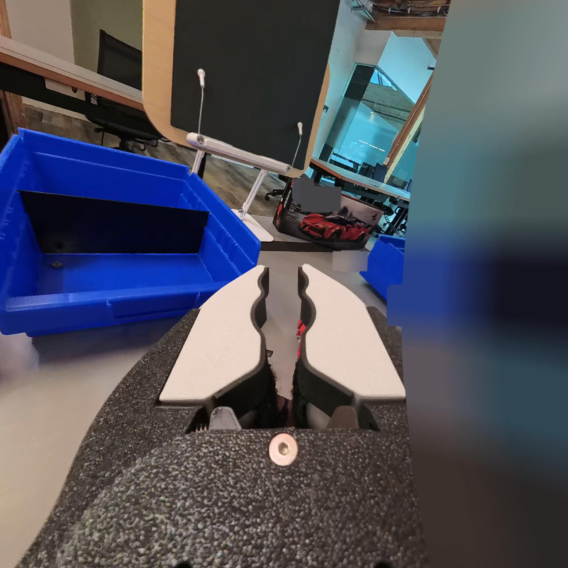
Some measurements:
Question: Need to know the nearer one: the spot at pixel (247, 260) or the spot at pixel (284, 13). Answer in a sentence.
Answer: Comparing the spot at pixel (247, 260) and the spot at pixel (284, 13), the smaller distance from the camera belongs to the spot at pixel (247, 260).

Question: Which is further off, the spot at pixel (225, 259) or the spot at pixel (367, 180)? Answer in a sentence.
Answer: Depth comparison of the spot at pixel (225, 259) and the spot at pixel (367, 180): the farther is the spot at pixel (367, 180).

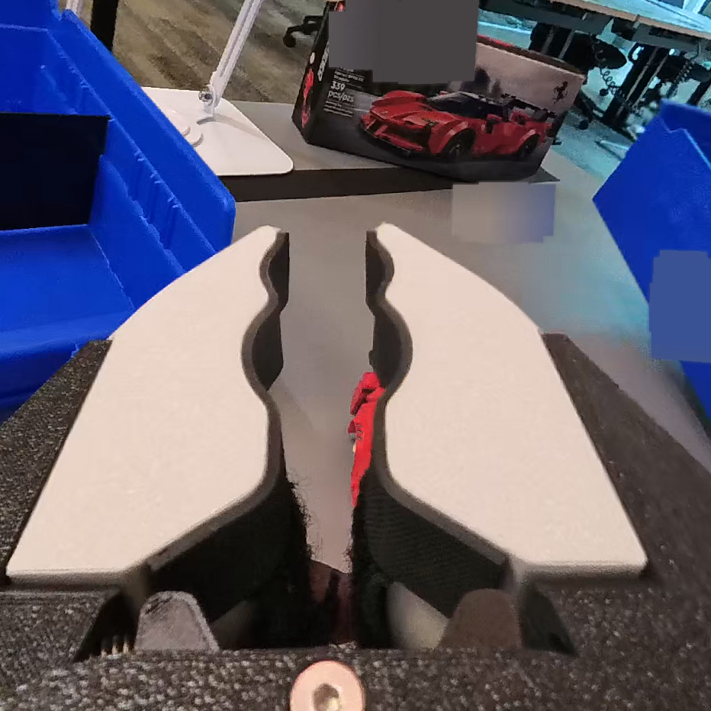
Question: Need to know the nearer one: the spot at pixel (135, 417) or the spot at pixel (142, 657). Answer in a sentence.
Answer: Comparing the spot at pixel (135, 417) and the spot at pixel (142, 657), the smaller distance from the camera belongs to the spot at pixel (142, 657).

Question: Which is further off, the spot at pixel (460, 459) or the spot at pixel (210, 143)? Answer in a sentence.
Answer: Depth comparison of the spot at pixel (460, 459) and the spot at pixel (210, 143): the farther is the spot at pixel (210, 143).

